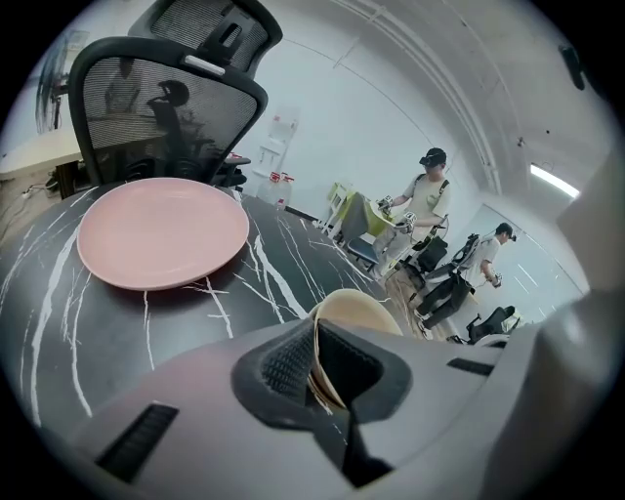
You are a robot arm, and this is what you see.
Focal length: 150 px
the depth at the spot at (234,134)? In inches, please. Roughly is fine. Just the number. 15
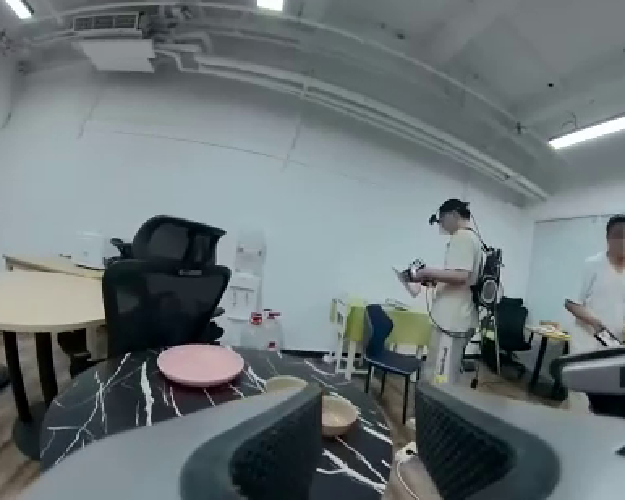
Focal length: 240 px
the depth at the spot at (285,319)? In inches, please. Roughly is fine. Just the number. 102
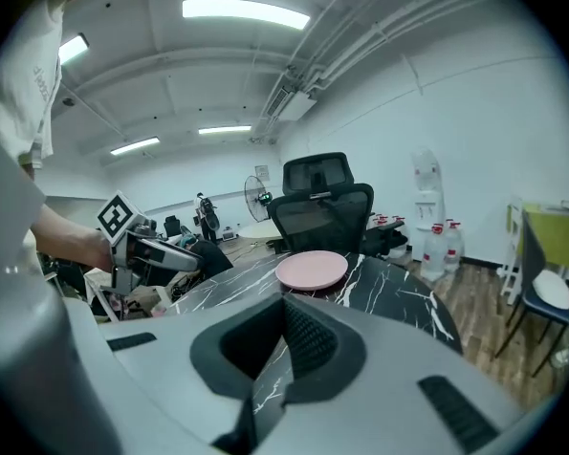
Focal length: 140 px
the depth at the pink plate seen at (311,269)? In inches, please. Roughly is fine. Just the number. 20
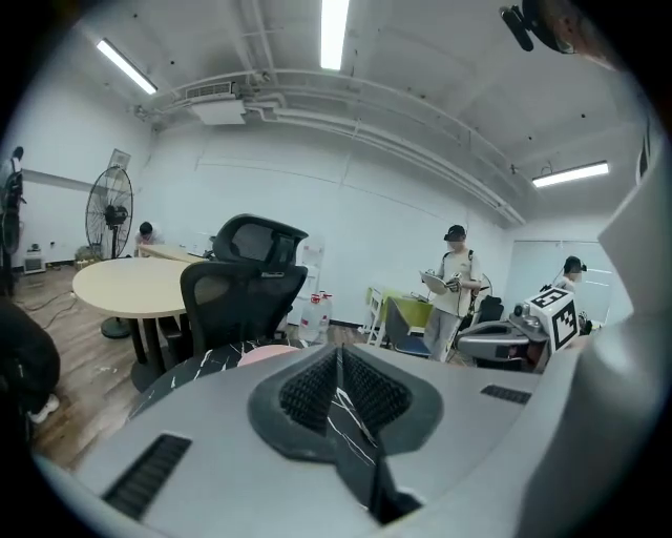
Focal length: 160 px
the depth at the spot at (227,254)? In inches, please. Roughly is fine. Just the number. 16
